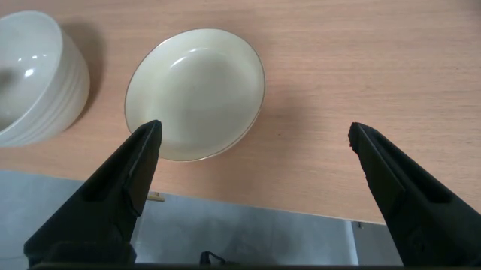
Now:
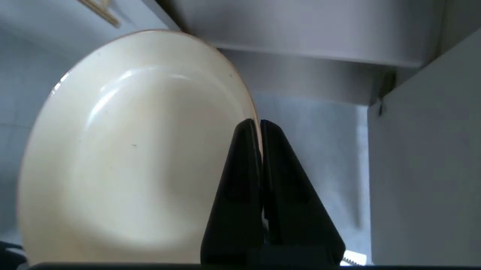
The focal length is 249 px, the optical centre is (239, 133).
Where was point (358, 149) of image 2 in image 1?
[351, 250]
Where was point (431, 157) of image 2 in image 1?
out of view
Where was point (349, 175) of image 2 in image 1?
out of view
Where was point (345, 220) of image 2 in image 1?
out of view
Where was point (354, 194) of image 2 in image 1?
out of view
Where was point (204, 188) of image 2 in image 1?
out of view
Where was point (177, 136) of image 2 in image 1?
out of view
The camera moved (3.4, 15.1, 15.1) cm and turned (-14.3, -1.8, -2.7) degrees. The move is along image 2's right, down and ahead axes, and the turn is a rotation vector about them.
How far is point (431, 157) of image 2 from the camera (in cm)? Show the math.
In image 1: out of view, so can't triangulate
Depth by eye ≈ 29.7 cm
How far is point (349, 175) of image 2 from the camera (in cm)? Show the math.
In image 1: out of view, so can't triangulate
Depth by eye ≈ 75.6 cm
